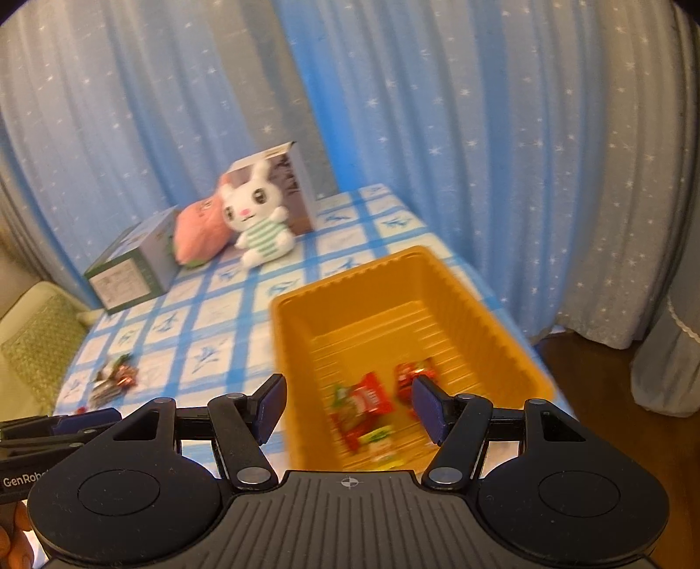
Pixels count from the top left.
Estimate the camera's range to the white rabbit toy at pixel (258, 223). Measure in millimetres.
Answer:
About 576 millimetres.
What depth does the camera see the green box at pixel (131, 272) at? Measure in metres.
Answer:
About 0.606 metres.
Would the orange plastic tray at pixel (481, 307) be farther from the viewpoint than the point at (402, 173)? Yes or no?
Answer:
No.
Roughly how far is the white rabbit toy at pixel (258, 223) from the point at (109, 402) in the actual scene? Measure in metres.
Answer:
About 0.420 metres.
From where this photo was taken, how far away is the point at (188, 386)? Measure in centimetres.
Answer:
About 41.8 centimetres.
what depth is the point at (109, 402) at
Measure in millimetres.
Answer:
About 425 millimetres.
